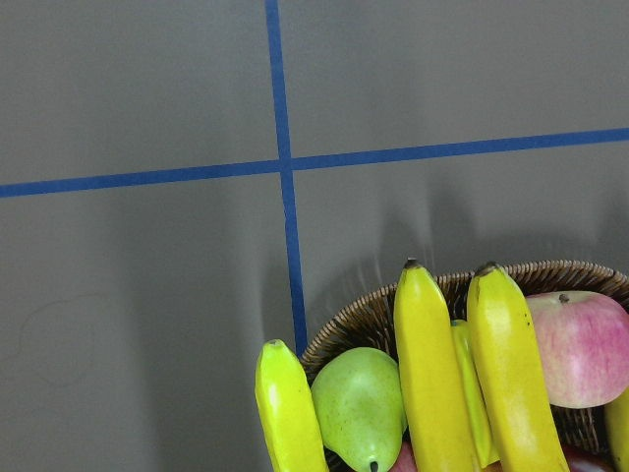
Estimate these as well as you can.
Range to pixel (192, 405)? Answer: 37.0 centimetres.
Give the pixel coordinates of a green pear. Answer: (359, 403)
